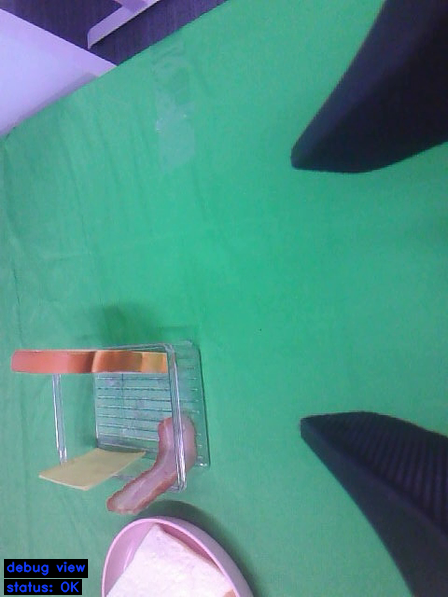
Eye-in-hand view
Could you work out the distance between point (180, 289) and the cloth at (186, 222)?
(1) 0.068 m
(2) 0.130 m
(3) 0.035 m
1
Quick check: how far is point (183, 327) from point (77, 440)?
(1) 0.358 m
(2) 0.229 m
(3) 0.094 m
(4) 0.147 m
2
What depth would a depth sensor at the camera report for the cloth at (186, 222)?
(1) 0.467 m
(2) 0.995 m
1
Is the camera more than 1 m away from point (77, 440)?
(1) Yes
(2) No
2
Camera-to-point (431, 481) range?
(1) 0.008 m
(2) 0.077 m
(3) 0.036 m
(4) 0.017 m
2
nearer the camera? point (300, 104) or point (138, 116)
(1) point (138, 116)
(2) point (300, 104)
2
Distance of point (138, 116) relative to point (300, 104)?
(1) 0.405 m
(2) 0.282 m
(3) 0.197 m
3
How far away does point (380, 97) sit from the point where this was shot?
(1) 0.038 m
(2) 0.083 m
2
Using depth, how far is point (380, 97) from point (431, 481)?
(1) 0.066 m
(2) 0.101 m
1
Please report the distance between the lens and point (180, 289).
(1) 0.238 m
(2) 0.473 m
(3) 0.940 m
2
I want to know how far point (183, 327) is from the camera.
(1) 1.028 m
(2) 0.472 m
2
